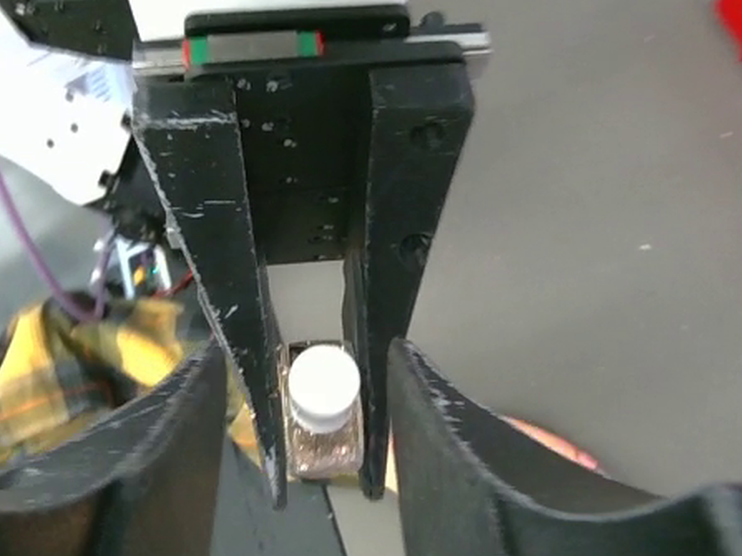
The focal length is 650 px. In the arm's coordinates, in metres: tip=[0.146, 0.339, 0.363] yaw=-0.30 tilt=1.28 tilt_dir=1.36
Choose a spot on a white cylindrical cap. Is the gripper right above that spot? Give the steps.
White cylindrical cap: pixel (322, 375)
Where the gripper would land: (309, 354)
Error right in the image ≈ 0.005 m
Error up in the image ≈ -0.007 m
Image right, in the arm's axes = (cos(yaw), sin(yaw)) = (cos(-0.30), sin(-0.30)) = (0.955, -0.296)
Image up, in the arm's axes = (-sin(yaw), cos(yaw)) = (0.296, 0.955)
Move = error right · image right + error up · image up = 0.005 · (0.955, -0.296) + (-0.007) · (0.296, 0.955) = (0.003, -0.008) m
Goal = tip + move = (0.146, 0.339) + (0.003, -0.008) = (0.149, 0.331) m
Length of the move = √(0.003² + (-0.008)²) = 0.009 m
Lined up (within 0.02 m)? 0.009 < 0.02, so yes
